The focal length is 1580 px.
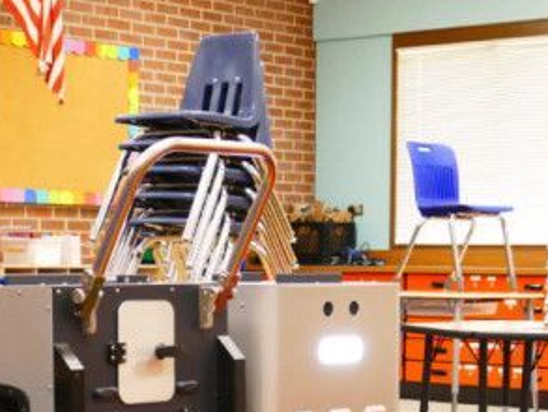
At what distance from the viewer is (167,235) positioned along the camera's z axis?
4863mm

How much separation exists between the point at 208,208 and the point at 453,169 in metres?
3.86

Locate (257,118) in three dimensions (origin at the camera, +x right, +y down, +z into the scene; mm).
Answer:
(-55, -278, 5084)

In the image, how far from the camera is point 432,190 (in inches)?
313

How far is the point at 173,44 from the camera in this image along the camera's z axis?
31.8ft

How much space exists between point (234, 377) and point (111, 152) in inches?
243

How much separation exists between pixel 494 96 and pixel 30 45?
3.22m

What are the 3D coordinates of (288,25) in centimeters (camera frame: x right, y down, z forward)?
(10, -120, 1057)

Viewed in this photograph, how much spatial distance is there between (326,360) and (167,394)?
452 millimetres

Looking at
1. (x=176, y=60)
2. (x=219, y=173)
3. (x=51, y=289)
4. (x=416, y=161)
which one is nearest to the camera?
(x=51, y=289)

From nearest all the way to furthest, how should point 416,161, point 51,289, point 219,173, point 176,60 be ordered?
point 51,289
point 219,173
point 416,161
point 176,60

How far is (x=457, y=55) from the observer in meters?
10.2

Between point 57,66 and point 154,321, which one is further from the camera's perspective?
point 57,66

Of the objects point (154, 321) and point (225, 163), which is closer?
point (154, 321)

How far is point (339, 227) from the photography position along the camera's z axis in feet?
33.1

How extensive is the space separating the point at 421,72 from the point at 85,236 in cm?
261

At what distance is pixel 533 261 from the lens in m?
9.65

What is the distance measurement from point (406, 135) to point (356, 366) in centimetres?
708

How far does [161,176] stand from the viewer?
4.78 m

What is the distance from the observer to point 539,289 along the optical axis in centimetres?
921

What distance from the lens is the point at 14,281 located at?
3382 mm

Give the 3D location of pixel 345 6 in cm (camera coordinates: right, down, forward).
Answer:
(47, -132, 1060)

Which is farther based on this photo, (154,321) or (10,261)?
(10,261)
